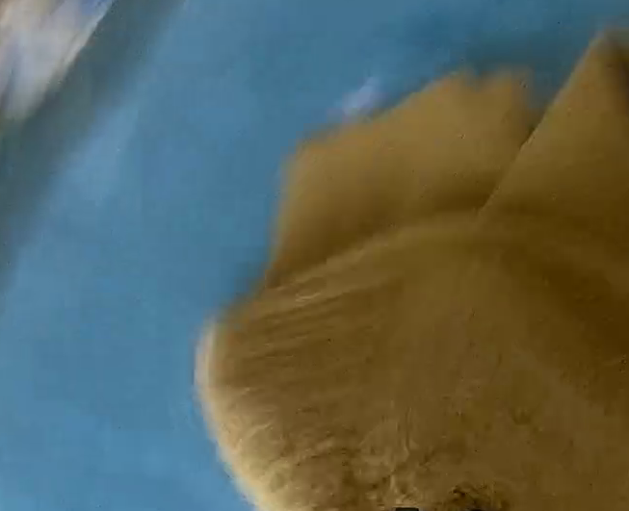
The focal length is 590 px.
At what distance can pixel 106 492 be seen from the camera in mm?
337

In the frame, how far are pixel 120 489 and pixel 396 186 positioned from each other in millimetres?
256

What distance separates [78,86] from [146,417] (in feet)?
0.937

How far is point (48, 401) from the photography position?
36.9 centimetres

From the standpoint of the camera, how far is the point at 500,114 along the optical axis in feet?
1.209

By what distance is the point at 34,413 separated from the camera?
0.368 meters

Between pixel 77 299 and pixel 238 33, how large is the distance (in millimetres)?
235

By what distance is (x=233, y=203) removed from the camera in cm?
39.0

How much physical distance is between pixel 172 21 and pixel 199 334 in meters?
0.270

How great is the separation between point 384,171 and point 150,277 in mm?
167

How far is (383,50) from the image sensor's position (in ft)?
1.373

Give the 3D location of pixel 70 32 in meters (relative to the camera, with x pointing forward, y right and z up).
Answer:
(0.495, -0.233, 0.214)

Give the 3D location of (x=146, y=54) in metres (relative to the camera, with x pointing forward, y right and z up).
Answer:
(0.454, -0.141, 0.167)

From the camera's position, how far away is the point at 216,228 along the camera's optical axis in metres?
0.386

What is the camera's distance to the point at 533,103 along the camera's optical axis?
375mm

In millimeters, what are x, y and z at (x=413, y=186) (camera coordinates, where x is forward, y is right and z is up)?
(362, 60, 44)

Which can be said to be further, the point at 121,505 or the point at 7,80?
the point at 7,80

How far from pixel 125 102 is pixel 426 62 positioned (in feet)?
0.756

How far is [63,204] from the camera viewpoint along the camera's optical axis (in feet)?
1.381

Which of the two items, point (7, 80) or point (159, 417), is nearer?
point (159, 417)
